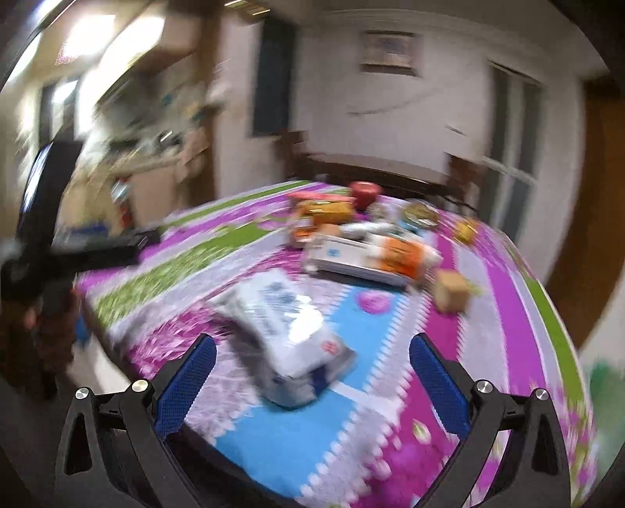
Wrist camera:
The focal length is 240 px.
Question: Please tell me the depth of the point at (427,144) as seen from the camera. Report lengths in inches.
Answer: About 75.1 inches from the camera.

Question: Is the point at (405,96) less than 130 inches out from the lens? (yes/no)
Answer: yes

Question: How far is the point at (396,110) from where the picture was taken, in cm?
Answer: The depth is 188.6 centimetres.

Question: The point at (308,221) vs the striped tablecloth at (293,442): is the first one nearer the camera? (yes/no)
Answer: no

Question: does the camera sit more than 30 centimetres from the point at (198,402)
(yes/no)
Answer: no

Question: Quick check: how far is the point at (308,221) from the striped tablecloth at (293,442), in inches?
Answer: They're about 12.7 inches apart.

